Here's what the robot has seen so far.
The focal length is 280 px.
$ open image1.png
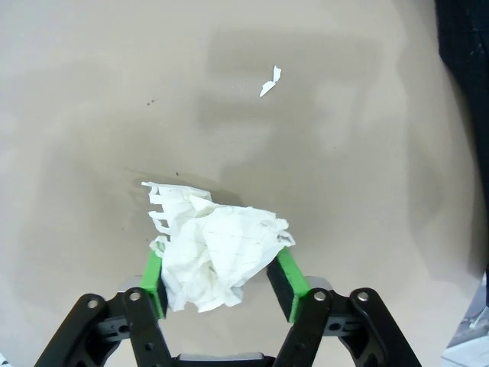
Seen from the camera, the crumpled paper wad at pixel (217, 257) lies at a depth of 117 mm.
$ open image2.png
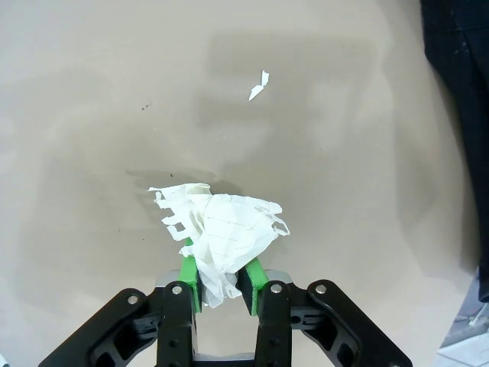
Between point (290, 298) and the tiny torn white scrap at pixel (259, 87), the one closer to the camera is point (290, 298).
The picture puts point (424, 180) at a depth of 135 mm.
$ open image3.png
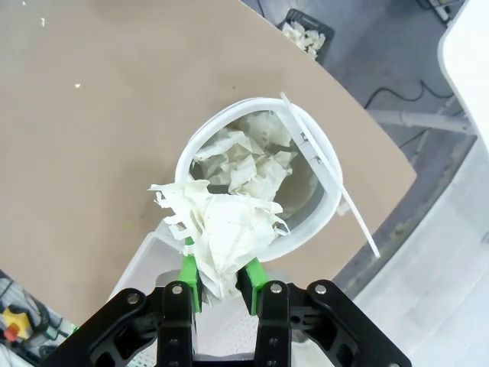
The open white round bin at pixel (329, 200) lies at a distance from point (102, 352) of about 213 mm.
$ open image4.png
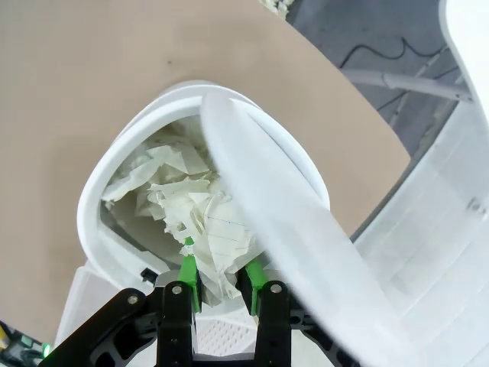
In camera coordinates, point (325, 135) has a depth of 285 mm.
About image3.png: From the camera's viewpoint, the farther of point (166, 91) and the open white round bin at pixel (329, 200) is point (166, 91).
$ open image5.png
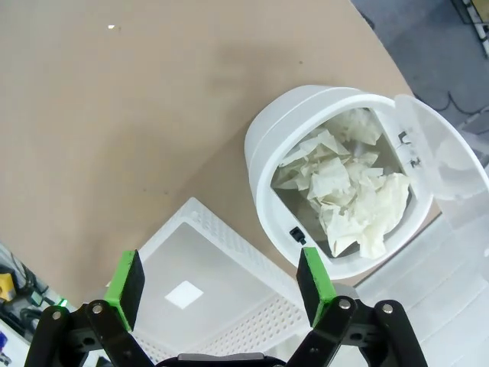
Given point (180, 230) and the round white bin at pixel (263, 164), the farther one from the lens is point (180, 230).
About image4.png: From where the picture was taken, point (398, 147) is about 313 mm away.
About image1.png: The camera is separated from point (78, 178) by 140 mm.
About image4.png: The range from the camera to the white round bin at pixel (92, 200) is 125 mm.
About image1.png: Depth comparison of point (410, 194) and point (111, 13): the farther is point (410, 194).
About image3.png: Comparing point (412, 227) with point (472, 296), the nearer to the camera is point (472, 296).
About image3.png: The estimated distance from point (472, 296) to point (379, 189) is 1043 mm.
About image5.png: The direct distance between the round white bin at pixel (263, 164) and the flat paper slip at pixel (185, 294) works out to 280 mm.
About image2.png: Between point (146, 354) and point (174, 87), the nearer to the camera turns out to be point (174, 87).
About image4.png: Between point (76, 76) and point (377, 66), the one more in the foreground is point (76, 76).
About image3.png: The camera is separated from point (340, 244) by 411 mm.
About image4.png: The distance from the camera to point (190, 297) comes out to 99 mm.
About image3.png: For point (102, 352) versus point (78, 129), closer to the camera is point (102, 352).
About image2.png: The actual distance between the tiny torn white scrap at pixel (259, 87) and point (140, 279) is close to 136 mm.
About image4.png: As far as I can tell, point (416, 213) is 1253 mm from the camera.
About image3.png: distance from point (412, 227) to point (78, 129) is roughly 1674 mm
